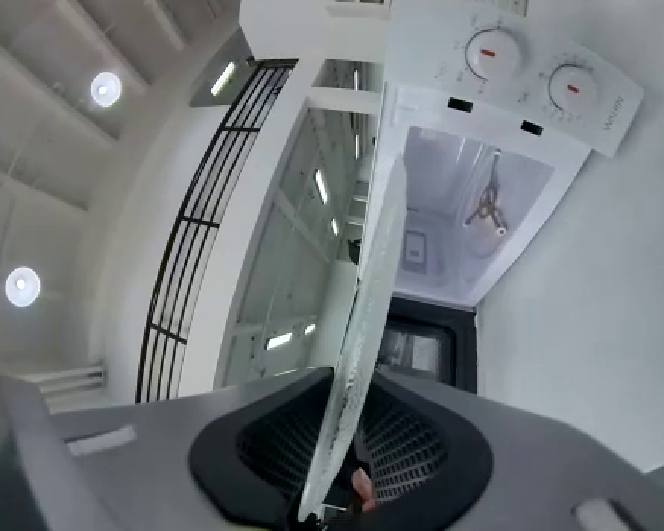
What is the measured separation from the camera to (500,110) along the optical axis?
159 millimetres

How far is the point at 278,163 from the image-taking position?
107.81 inches

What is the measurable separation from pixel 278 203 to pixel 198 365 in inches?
92.31

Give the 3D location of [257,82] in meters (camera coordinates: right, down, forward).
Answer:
(-1.308, -3.058, 3.205)

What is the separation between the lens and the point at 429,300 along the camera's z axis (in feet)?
1.330

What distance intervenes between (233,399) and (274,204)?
3.220 m

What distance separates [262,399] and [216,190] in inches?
135.40

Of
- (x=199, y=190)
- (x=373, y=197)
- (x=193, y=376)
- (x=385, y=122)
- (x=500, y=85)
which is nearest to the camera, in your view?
(x=500, y=85)

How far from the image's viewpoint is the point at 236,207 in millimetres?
2664

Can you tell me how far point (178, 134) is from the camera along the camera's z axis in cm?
316.4

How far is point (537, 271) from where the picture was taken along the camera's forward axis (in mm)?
252

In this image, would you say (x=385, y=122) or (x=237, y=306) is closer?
(x=385, y=122)

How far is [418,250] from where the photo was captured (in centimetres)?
49.2

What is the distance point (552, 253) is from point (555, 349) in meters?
0.125

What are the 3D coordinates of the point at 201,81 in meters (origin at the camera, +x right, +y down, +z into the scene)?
(-2.465, -3.343, 3.264)

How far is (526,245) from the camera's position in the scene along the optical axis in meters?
0.262

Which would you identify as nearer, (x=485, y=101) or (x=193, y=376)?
(x=485, y=101)

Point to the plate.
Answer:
(359, 323)
